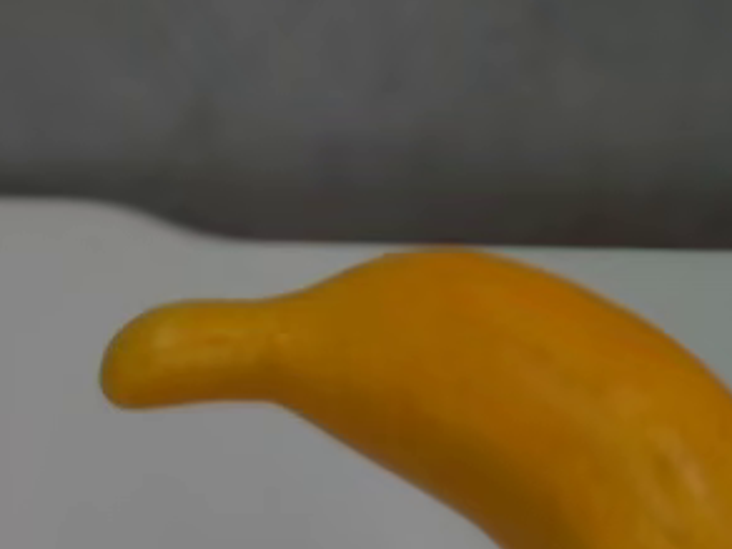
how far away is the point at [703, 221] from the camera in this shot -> 609 millimeters
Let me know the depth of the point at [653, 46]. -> 553 millimeters
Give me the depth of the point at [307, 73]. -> 546 millimeters
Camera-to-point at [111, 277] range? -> 520 millimeters
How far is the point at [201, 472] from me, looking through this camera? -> 449 millimeters
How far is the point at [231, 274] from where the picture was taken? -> 529 millimeters
